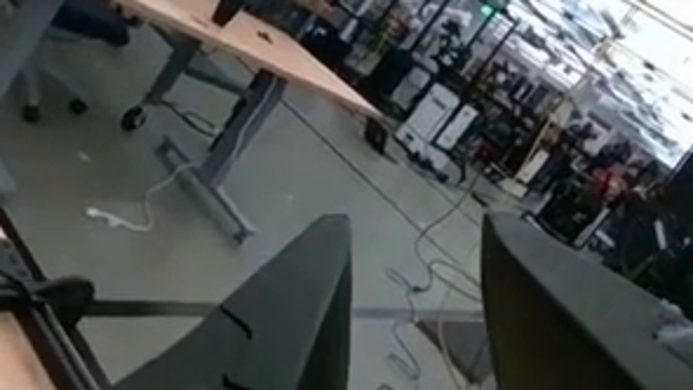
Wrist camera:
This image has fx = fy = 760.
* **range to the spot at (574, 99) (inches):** 207.7
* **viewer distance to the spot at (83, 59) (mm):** 3786
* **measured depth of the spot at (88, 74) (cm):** 368.5
